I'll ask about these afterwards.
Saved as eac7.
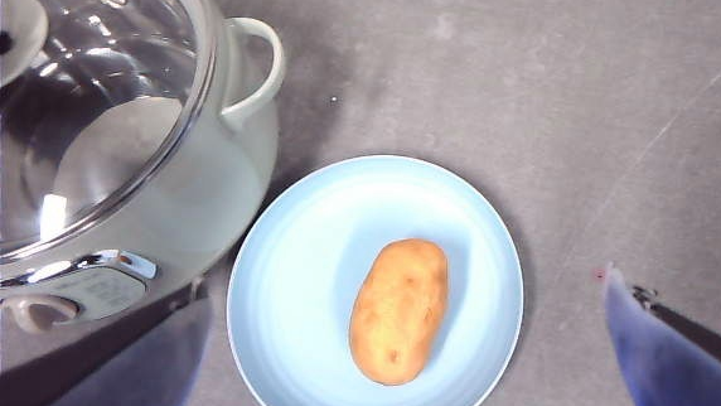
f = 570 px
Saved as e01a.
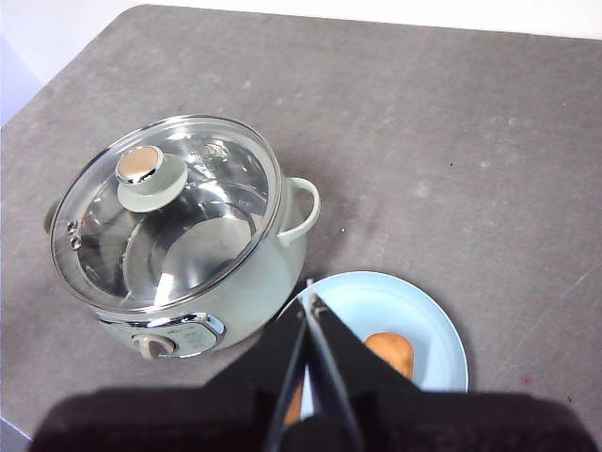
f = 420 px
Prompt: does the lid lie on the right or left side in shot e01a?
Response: left

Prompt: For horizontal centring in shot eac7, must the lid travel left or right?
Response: right

